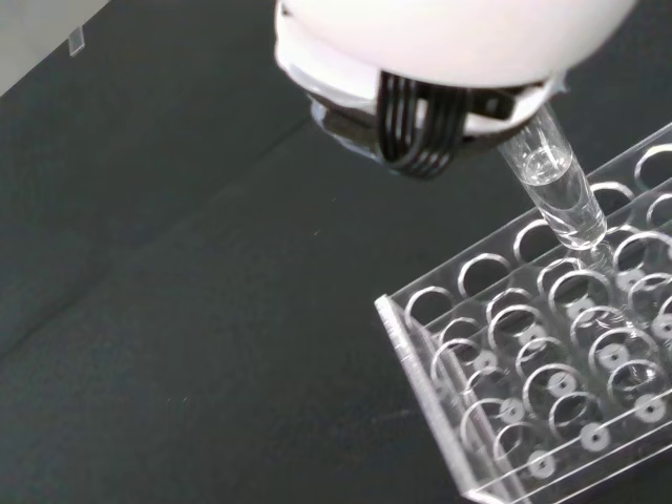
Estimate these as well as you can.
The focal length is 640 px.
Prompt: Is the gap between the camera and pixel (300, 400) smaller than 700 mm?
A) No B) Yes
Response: B

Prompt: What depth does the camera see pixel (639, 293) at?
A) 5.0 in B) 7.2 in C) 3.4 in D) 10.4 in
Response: D

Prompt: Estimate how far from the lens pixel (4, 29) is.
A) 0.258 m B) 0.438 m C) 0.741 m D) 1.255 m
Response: C

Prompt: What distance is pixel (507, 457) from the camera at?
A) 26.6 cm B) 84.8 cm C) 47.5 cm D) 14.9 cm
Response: A

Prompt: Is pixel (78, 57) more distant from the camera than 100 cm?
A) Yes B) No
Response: B

